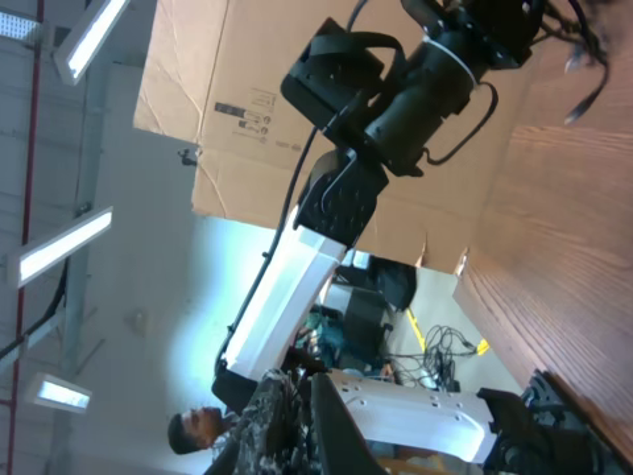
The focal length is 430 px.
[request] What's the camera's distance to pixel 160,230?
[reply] Roughly 3.28 m from the viewpoint.
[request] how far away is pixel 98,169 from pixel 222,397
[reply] My estimate is 3.22 m.
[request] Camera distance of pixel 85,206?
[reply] That's 3.07 m.
